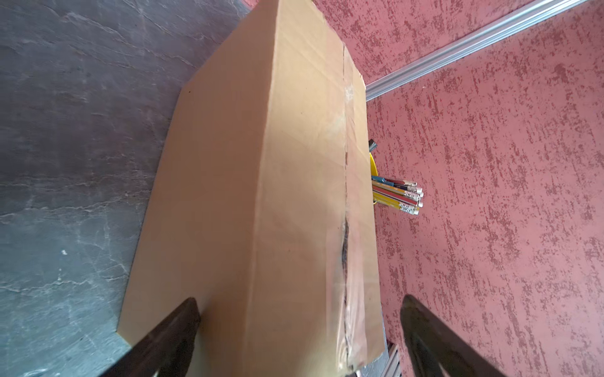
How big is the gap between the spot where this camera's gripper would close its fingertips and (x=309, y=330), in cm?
1.3

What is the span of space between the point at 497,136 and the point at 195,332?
68.8 centimetres

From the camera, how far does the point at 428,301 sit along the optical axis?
578 mm

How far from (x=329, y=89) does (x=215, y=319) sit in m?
0.14

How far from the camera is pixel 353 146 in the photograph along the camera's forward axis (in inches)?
6.42

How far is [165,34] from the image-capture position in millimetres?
242

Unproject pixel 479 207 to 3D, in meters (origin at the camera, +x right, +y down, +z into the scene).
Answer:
(0.443, 0.047, 0.522)

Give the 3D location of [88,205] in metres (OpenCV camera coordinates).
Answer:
(-0.167, 0.014, 0.168)

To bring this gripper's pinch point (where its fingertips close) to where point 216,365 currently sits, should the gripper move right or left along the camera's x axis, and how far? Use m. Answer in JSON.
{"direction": "left", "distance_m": 0.031}

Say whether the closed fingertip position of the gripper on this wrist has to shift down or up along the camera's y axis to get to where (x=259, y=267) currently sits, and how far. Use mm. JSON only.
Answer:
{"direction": "up", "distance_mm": 20}

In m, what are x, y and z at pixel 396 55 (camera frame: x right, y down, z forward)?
(0.257, -0.329, 0.566)

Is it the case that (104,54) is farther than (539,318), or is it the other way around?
(539,318)

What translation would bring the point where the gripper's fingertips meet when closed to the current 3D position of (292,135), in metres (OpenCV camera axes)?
(-0.003, -0.077, 0.020)

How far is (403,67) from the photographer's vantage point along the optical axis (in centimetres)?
61.7

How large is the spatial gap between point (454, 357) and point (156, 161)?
0.25 m

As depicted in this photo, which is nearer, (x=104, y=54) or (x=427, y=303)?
(x=104, y=54)

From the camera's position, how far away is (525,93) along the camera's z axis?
1.590 feet

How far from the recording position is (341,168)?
144mm

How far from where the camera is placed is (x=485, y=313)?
50.6cm

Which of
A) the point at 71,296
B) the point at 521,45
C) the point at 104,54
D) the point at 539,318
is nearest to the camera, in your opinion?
the point at 71,296

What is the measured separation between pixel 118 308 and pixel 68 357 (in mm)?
34

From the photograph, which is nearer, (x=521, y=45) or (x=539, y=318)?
(x=539, y=318)

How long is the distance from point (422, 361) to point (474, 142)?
2.049ft

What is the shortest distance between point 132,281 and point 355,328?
176mm

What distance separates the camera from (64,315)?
0.15m

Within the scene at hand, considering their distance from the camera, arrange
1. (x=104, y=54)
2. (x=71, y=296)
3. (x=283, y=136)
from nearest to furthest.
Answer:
1. (x=283, y=136)
2. (x=71, y=296)
3. (x=104, y=54)

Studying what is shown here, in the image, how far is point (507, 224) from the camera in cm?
49.1
